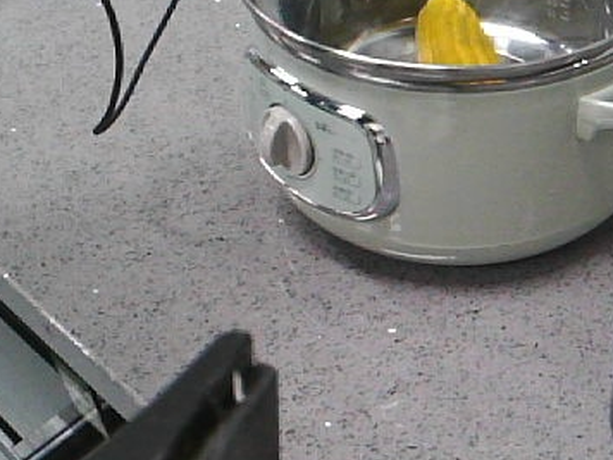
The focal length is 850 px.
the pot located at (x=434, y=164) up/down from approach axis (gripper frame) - down: 79 mm
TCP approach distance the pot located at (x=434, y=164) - 286 mm
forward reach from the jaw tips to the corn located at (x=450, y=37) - 403 mm
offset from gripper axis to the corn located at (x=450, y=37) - right: 10 mm, then down: 42 mm
